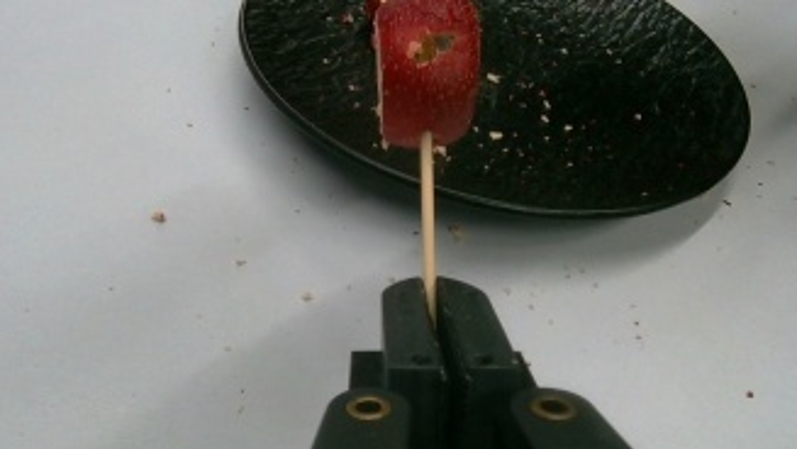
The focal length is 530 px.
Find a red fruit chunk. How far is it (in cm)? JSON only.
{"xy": [427, 30], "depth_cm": 8.6}
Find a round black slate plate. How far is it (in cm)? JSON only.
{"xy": [605, 135], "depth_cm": 20.6}
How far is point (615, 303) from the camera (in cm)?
17.1
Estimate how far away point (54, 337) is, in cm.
14.1
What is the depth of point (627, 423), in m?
0.146
